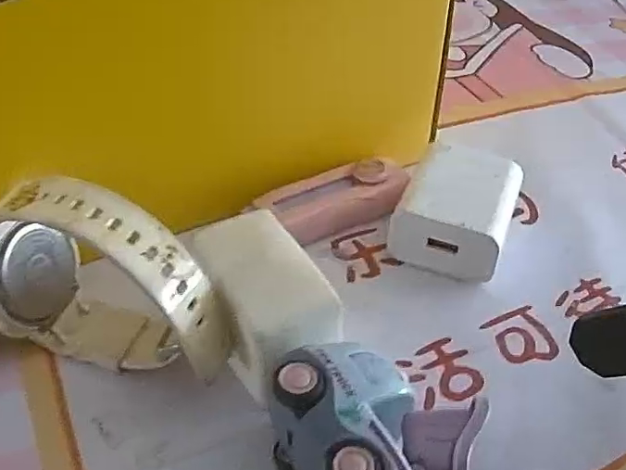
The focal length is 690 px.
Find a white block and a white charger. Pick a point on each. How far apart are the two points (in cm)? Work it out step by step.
White block: at (275, 275), depth ≈ 21.2 cm
White charger: at (456, 215), depth ≈ 25.2 cm
Difference in the image plane ≈ 6.7 cm
Depth difference = 25.2 − 21.2 = 4.0 cm
Straight-line distance = √(difference in the image plane² + depth difference²) = √(6.7² + 4.0²) = 7.8 cm
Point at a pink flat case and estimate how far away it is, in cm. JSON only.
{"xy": [340, 192], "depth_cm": 27.6}
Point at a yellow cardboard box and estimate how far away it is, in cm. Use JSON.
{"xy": [164, 81], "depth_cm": 22.1}
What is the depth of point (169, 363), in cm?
23.3
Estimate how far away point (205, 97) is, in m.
0.23
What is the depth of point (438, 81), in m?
0.28
